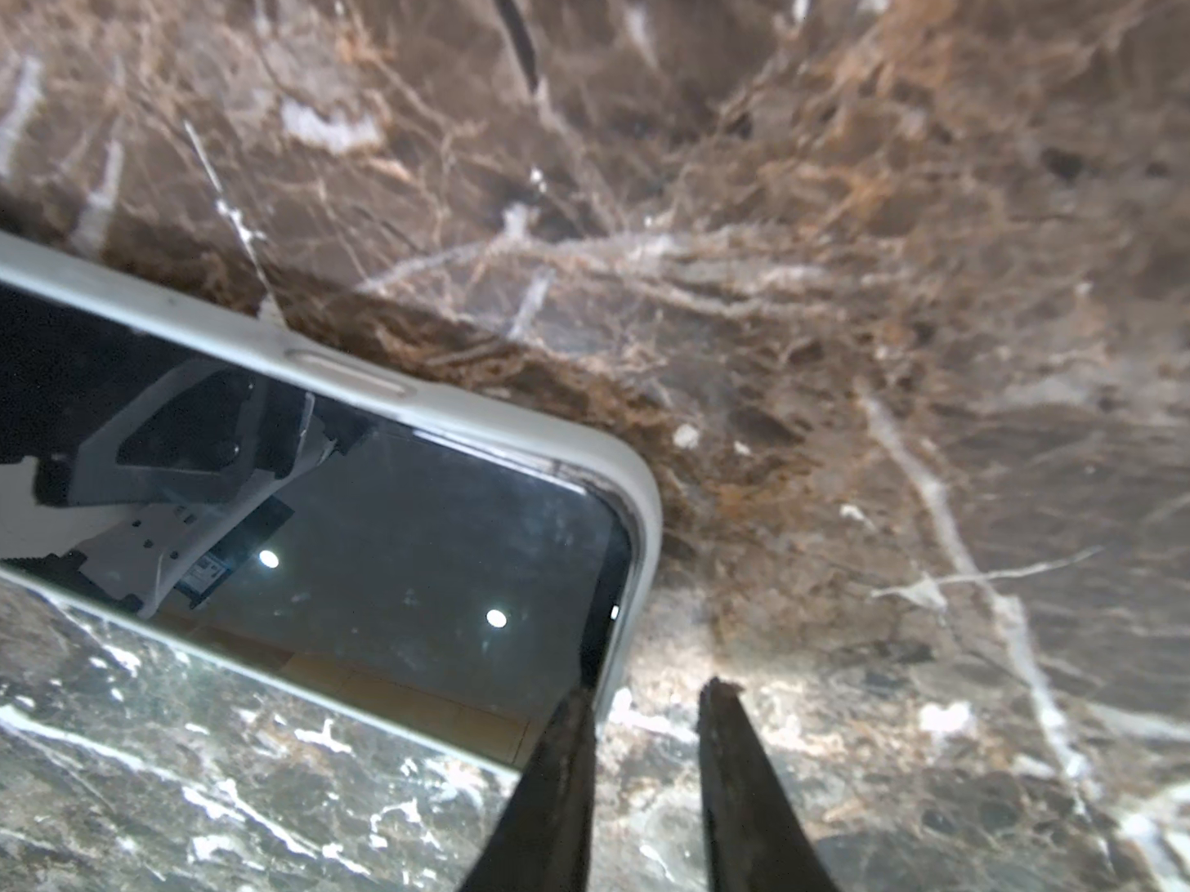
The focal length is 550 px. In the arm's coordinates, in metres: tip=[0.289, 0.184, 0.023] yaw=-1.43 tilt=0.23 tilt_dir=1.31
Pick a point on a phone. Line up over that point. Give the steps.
Phone: pixel (383, 538)
Where the gripper would land: (656, 658)
Offset right in the picture ~ -0.049 m
Offset up in the picture ~ 0.023 m
Picture right, in the arm's axes = (cos(yaw), sin(yaw)) = (cos(-1.43), sin(-1.43)) = (0.140, -0.990)
Picture up, in the arm's axes = (-sin(yaw), cos(yaw)) = (0.990, 0.140)
Move = offset right * picture right + offset up * picture up = -0.049 * (0.140, -0.990) + 0.023 * (0.990, 0.140) = (0.016, 0.052) m
Target = tip + move = (0.289, 0.184) + (0.016, 0.052) = (0.305, 0.236) m
Distance to move = sqrt(0.016**2 + 0.052**2) = 0.054 m
Already lined up (within 0.02 m)? 0.054 >= 0.02, so no
